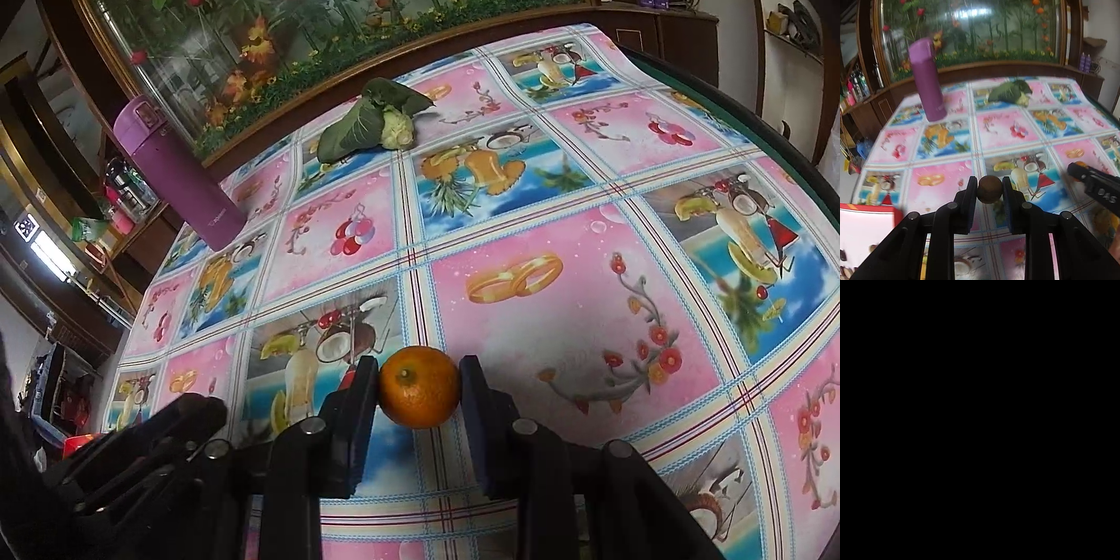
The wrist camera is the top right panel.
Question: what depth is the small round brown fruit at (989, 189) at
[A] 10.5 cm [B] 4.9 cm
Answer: A

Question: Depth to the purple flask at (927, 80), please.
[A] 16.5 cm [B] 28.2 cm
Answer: B

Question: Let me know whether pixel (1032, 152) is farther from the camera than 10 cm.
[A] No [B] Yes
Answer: B

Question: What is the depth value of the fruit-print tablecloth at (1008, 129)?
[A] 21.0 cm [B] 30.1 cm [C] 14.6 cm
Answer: B

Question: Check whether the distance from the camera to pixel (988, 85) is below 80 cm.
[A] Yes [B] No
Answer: A

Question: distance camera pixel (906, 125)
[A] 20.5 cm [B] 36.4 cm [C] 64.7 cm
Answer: B

